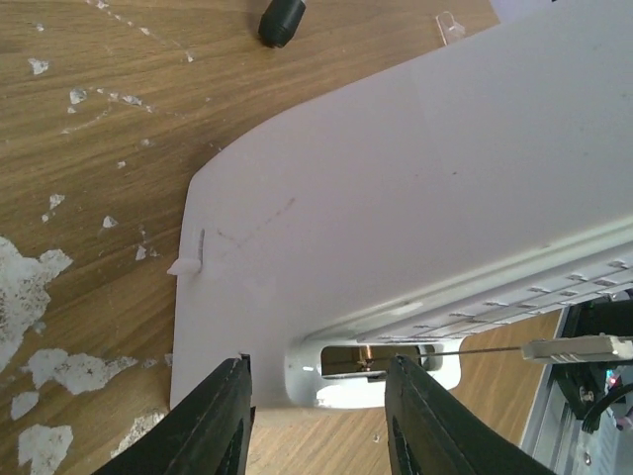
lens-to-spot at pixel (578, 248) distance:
6.6 cm
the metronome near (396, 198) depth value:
8.7 cm
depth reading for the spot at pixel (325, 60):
25.4 cm
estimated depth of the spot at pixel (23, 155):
13.1 cm
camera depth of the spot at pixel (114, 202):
14.6 cm
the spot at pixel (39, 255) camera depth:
12.6 cm
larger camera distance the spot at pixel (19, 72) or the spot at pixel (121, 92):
the spot at pixel (121, 92)
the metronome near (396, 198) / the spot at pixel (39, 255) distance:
11.7 cm
